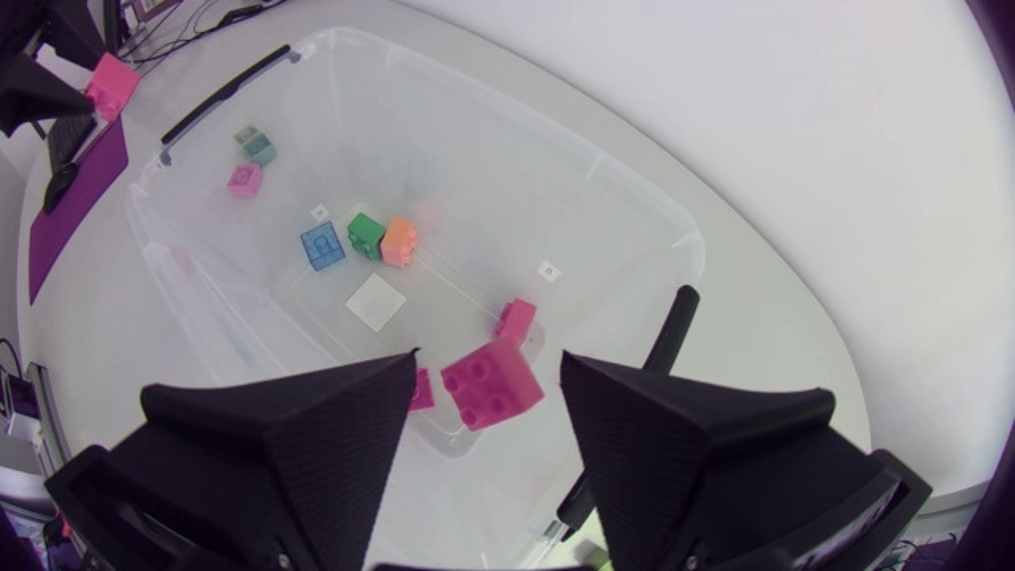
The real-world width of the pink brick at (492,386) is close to 3.7 cm.
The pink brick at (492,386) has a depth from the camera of 15.3 cm.
